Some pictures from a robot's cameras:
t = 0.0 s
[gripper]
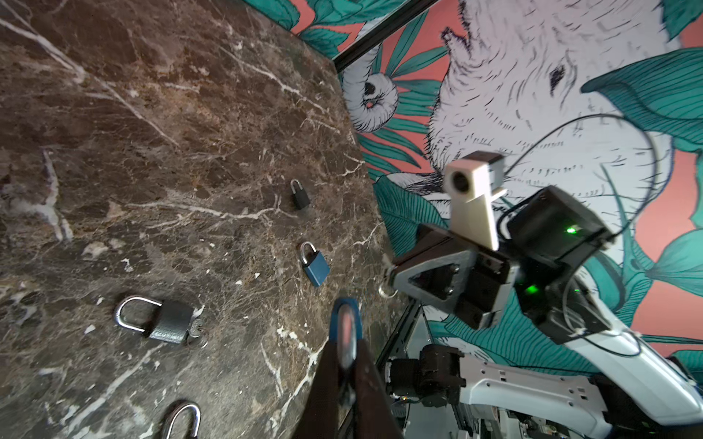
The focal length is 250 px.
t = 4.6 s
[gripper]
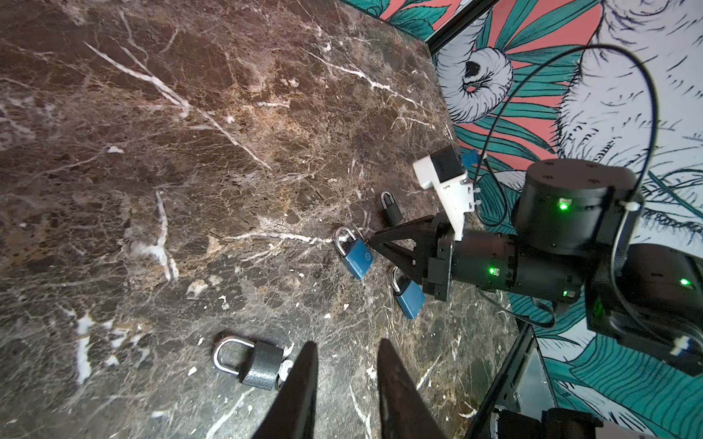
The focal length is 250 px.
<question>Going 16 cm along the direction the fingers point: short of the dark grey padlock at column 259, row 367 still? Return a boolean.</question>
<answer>False</answer>
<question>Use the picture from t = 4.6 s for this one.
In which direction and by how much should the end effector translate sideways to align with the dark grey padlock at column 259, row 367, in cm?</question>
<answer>7.2 cm to the left, approximately.</answer>
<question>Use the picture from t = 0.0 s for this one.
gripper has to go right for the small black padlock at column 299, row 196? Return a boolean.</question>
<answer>False</answer>
